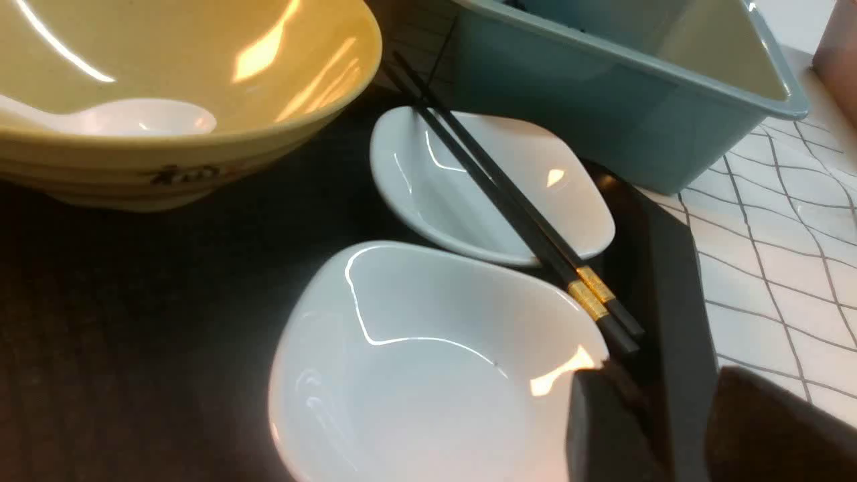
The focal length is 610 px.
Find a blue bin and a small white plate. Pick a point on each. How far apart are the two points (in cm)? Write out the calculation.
Blue bin: pixel (653, 77), depth ≈ 33.3 cm
Small white plate: pixel (432, 347), depth ≈ 27.0 cm
Gap in the image plane ≈ 18.2 cm
Depth gap = 33.3 - 27.0 = 6.3 cm
Distance = sqrt(gap in the image plane^2 + depth gap^2) = sqrt(18.2^2 + 6.3^2) = 19.3 cm
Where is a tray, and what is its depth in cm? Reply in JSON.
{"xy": [147, 296], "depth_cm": 25.4}
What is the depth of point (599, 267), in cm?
34.0
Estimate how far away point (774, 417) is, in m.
0.090
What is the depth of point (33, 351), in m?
0.225
